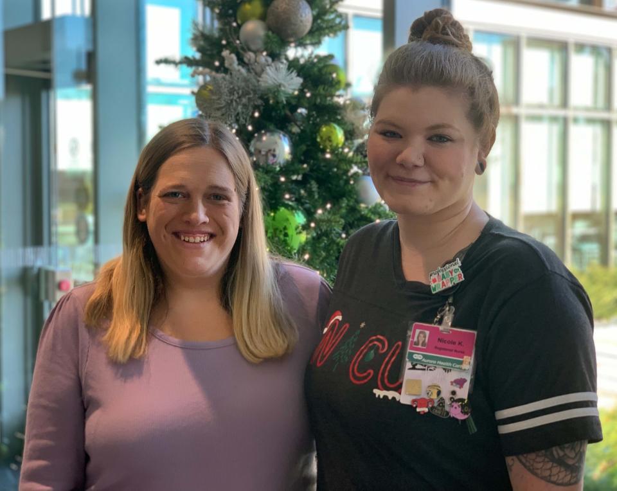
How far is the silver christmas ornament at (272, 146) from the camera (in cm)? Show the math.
Endpoints: (249, 148), (291, 148)
Physical span ≈ 15.0 cm
Span in the image = 291 − 249 = 42 px
Focal length ≈ 720 px
Distance from the camera = focal length × physical span ÷ span in the image = 720 × 15.0 ÷ 42 = 257.1 cm
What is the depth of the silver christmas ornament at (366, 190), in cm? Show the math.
Endpoints: (359, 176), (372, 205)
Physical span ≈ 11.8 cm
Span in the image = √((372 − 359)² + (205 − 176)²) = 32 px
Distance from the camera = focal length × physical span ÷ span in the image = 720 × 11.8 ÷ 32 = 265.5 cm
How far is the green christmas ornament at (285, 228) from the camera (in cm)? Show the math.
Endpoints: (284, 207), (285, 253)
Physical span ≈ 15.9 cm
Span in the image = √((285 − 284)² + (253 − 207)²) = 46 px
Distance from the camera = focal length × physical span ÷ span in the image = 720 × 15.9 ÷ 46 = 248.9 cm
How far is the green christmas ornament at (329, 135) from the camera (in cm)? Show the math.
Endpoints: (317, 137), (345, 137)
Physical span ≈ 10.3 cm
Span in the image = 345 − 317 = 28 px
Distance from the camera = focal length × physical span ÷ span in the image = 720 × 10.3 ÷ 28 = 264.9 cm
